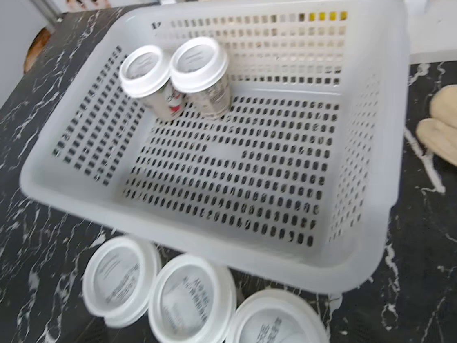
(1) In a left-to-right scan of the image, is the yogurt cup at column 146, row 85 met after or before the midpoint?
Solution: Before
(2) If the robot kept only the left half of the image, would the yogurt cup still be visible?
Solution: Yes
